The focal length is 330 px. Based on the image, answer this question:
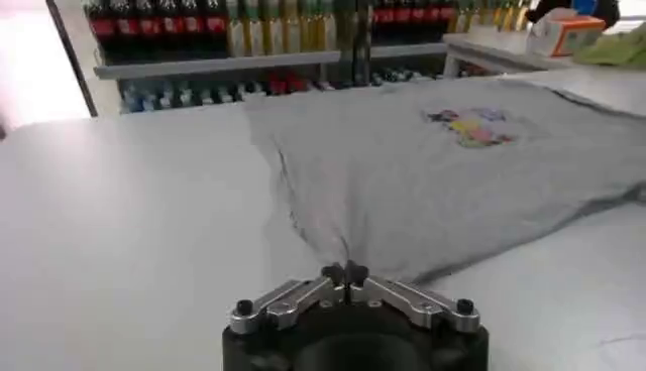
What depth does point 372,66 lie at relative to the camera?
5.321 feet

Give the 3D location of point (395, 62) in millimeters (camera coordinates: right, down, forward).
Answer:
(349, -628, 1630)

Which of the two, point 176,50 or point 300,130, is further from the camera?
point 176,50

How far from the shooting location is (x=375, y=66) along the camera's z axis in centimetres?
163.2

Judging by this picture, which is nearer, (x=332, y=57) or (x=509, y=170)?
(x=509, y=170)

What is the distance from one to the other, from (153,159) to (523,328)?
41.8 centimetres

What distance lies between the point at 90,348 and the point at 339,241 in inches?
7.23

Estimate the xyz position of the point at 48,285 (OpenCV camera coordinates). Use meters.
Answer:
(-0.204, 0.071, 0.246)

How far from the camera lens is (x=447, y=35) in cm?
129.0

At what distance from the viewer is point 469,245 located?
28.0 cm

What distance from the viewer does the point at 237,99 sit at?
134.3cm

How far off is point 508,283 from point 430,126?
29.9 cm

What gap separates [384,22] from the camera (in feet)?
4.51

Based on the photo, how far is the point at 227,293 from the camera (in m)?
0.24

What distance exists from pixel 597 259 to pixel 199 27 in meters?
1.28

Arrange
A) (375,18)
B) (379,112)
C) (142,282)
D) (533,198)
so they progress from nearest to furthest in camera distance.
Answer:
1. (142,282)
2. (533,198)
3. (379,112)
4. (375,18)

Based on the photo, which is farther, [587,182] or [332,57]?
[332,57]

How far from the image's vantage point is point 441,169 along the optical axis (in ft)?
1.27

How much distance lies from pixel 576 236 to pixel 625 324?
0.09 m

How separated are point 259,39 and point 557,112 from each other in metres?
1.03

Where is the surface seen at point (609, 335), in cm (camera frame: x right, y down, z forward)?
(18.3, 9.4, 21.3)

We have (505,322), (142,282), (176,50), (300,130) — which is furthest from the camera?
(176,50)

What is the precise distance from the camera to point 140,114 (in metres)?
0.55
